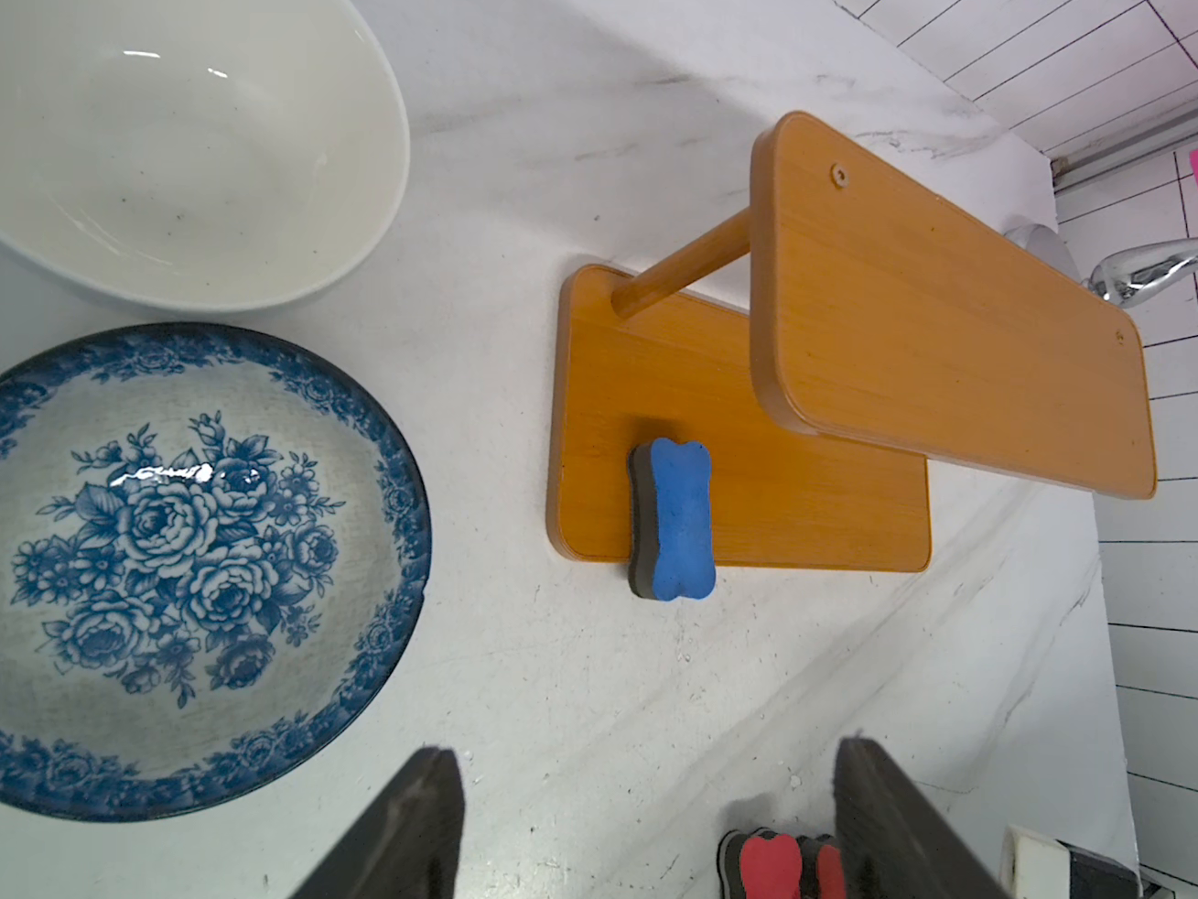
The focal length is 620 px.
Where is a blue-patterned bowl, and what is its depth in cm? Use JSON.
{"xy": [145, 568], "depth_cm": 19.2}
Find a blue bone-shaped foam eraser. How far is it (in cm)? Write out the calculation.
Pixel: (670, 470)
Opposite edges: (633, 519), (710, 519)
Span in the image = 710 − 633 = 77 px
True span ≈ 3.6 cm
Depth = focal length × true span ÷ span in the image = 620 × 3.6 ÷ 77 = 29.0 cm
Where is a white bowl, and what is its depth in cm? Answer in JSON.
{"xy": [139, 88], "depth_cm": 21.1}
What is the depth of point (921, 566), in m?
0.441
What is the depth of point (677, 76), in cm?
37.5
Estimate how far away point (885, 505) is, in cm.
42.5
